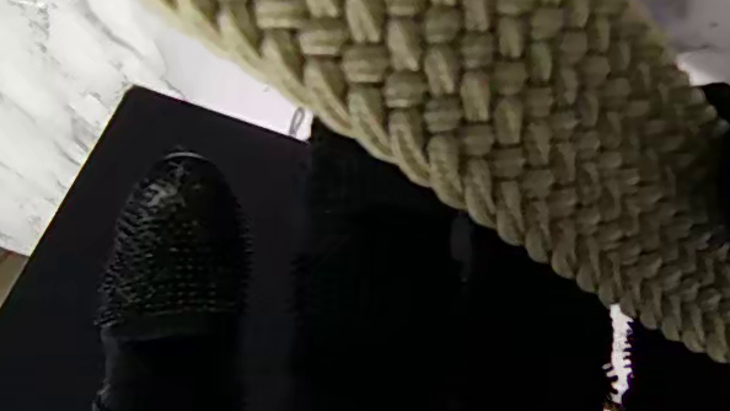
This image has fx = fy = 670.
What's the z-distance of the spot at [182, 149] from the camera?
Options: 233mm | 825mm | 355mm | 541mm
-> 233mm
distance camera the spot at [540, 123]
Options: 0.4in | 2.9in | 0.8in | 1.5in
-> 2.9in
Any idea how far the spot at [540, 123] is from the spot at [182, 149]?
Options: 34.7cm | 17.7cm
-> 17.7cm
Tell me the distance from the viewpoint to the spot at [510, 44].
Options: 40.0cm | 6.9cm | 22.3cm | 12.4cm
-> 6.9cm
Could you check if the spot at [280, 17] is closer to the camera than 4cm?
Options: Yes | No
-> No
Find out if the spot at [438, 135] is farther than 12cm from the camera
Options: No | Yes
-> No
